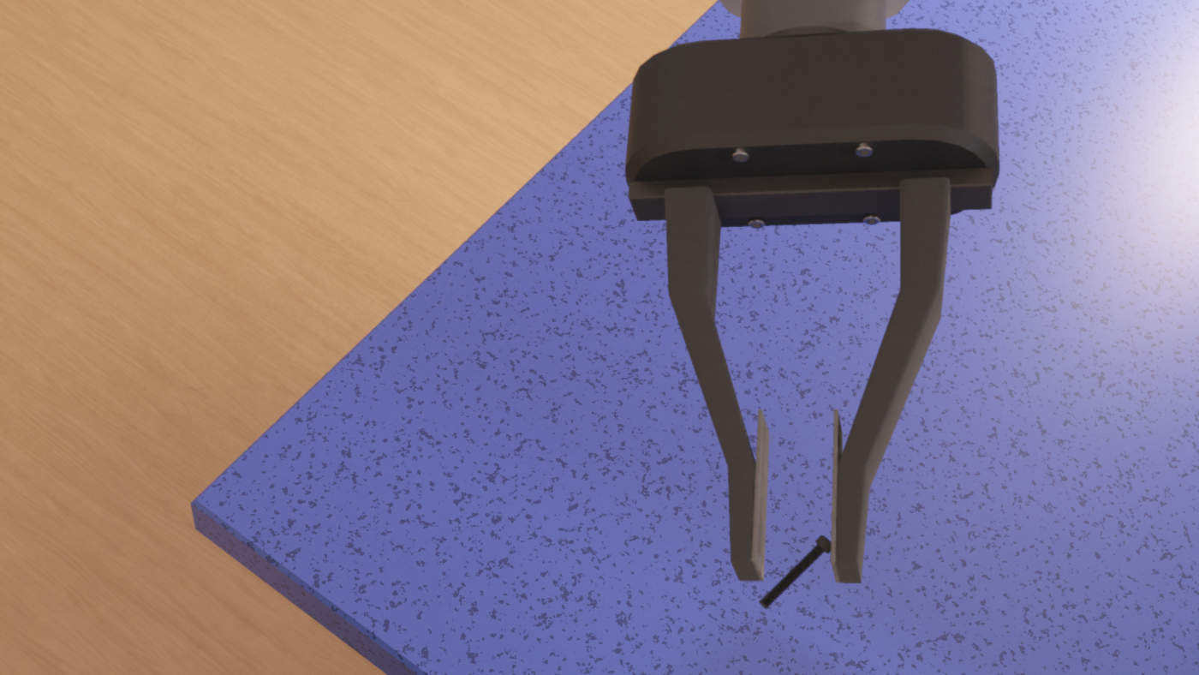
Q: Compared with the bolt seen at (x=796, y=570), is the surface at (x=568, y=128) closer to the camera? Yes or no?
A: no
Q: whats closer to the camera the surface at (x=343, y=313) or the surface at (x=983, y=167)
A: surface at (x=983, y=167)
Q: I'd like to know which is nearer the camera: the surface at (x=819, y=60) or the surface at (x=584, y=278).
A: surface at (x=819, y=60)
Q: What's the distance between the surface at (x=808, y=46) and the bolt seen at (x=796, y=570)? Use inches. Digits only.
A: 5.8
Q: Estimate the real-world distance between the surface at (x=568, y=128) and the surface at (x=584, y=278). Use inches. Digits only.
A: 47.1
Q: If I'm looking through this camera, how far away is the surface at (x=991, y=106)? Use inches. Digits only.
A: 16.8
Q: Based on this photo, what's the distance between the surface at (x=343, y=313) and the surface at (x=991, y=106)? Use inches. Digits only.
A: 55.1
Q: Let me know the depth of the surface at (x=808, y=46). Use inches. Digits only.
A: 17.0
